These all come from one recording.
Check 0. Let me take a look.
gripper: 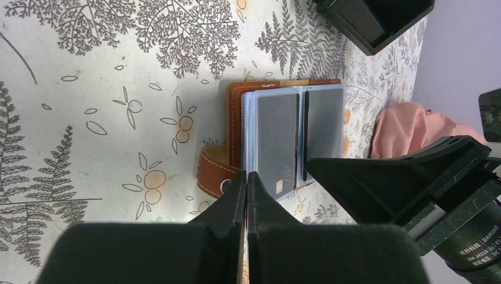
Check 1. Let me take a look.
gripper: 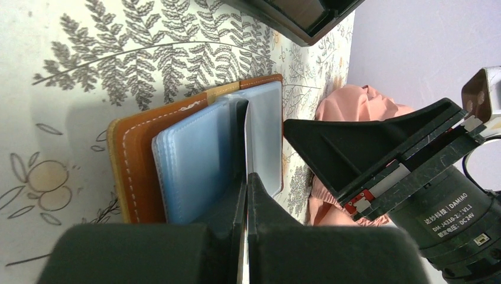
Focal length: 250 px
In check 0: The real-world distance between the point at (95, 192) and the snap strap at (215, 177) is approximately 6.4 cm.
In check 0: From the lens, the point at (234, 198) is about 10.0 cm away.
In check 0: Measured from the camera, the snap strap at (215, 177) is 15.6 cm away.
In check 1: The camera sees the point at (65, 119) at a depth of 7.7 cm.
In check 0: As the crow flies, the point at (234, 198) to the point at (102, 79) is 8.2 cm.
